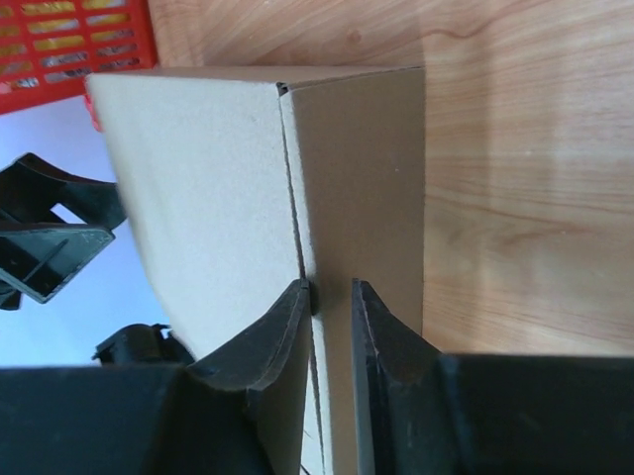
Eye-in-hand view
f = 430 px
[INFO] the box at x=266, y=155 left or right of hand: left
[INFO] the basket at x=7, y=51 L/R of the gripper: left
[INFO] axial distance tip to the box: 25 millimeters
